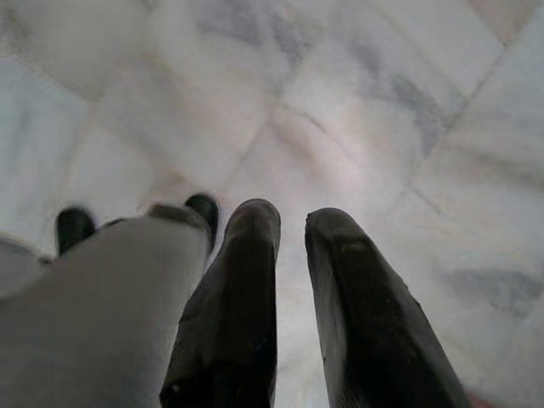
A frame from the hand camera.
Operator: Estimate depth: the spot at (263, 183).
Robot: 631mm
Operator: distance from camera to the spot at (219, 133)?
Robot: 623mm
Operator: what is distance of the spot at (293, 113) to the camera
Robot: 622mm
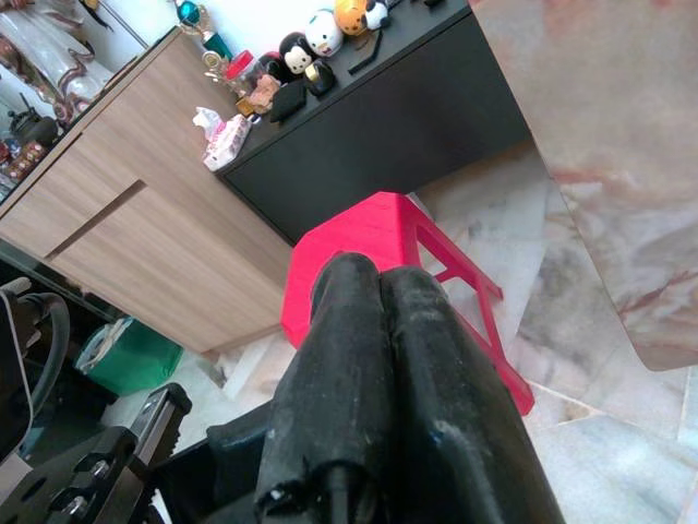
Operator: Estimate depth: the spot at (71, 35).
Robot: 1295mm
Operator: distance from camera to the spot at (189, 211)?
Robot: 1114mm
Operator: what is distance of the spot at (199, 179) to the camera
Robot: 1170mm
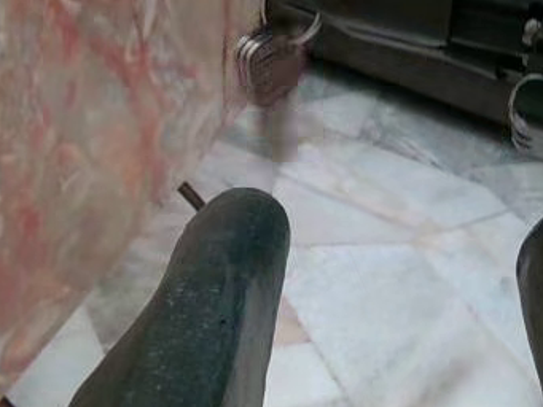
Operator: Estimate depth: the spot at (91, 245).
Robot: 736mm
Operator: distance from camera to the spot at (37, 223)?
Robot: 626mm
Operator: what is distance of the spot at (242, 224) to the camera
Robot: 91mm
